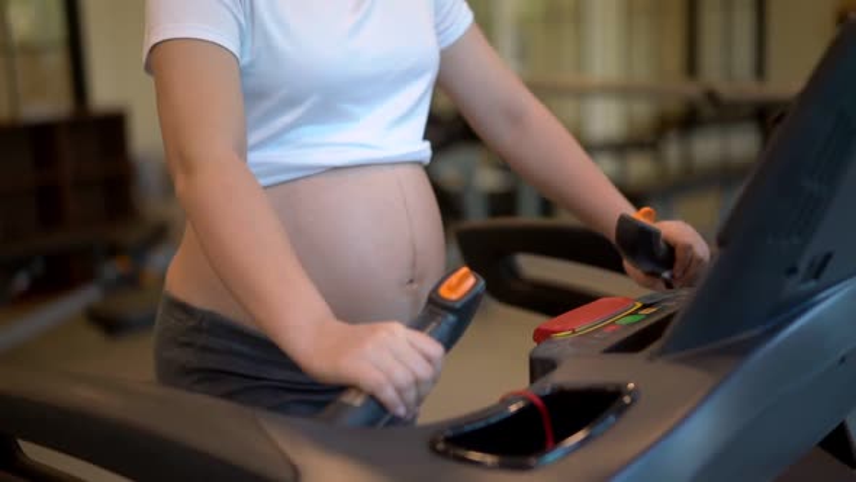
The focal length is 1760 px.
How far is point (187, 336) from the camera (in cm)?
196.1
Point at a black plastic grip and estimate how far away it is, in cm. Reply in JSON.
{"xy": [428, 323], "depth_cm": 154.9}
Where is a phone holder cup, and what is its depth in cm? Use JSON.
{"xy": [534, 426], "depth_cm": 153.9}
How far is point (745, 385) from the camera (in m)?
1.554
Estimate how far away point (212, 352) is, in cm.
194.3
